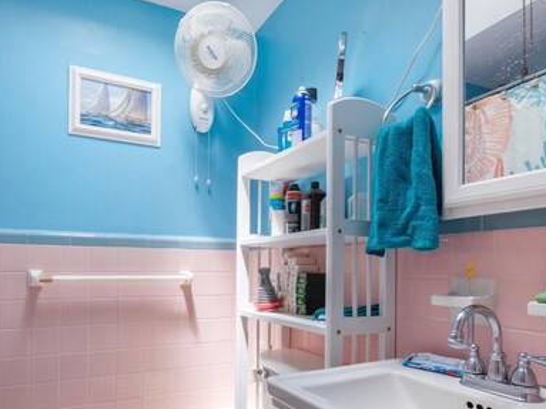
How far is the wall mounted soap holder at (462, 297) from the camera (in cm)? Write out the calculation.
Endpoints: (431, 295), (494, 294)
Actual size ≈ 15.2 cm
Apparent size = √((494 - 431)² + (295 - 294)²) = 63 px
Focal length ≈ 390 px
Depth = focal length · actual size / apparent size = 390 · 15.2 / 63 = 94.1 cm
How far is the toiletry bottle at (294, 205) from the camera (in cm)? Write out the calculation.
Endpoints: (293, 182), (293, 233)
Actual size ≈ 18.1 cm
Apparent size = 233 - 182 = 51 px
Depth = focal length · actual size / apparent size = 390 · 18.1 / 51 = 138.4 cm
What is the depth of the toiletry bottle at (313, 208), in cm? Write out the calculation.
Endpoints: (316, 180), (309, 230)
Actual size ≈ 17.4 cm
Apparent size = √((316 - 309)² + (230 - 180)²) = 50 px
Depth = focal length · actual size / apparent size = 390 · 17.4 / 50 = 135.7 cm
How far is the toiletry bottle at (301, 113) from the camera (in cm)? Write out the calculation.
Endpoints: (302, 87), (300, 142)
Actual size ≈ 19.6 cm
Apparent size = √((302 - 300)² + (142 - 87)²) = 55 px
Depth = focal length · actual size / apparent size = 390 · 19.6 / 55 = 139.0 cm
